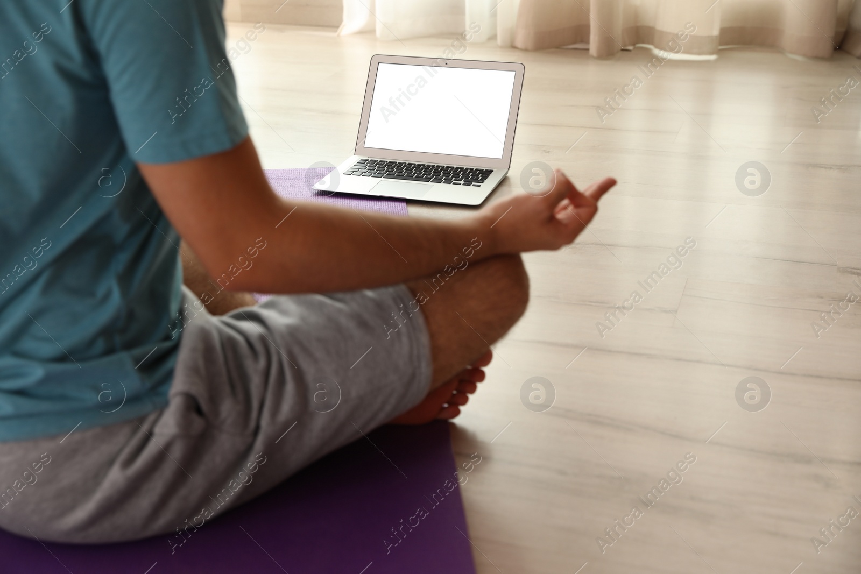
the laptop real width: 29 centimetres
the laptop keyboard end-to-end length: 25 centimetres
the laptop z distance from camera: 226 centimetres
